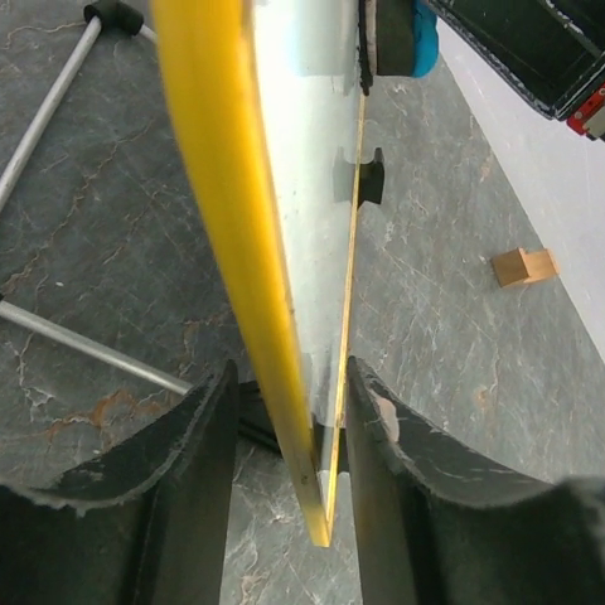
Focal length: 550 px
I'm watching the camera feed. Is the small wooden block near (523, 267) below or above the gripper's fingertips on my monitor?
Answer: In the picture, the small wooden block near (523, 267) is above the gripper's fingertips.
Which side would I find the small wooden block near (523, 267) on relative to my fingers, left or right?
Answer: Right, I think.
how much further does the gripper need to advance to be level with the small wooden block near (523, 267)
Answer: 8.5 in from the fingertips.
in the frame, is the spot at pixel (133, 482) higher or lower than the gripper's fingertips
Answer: In the frame, the spot at pixel (133, 482) appears lower than the gripper's fingertips.
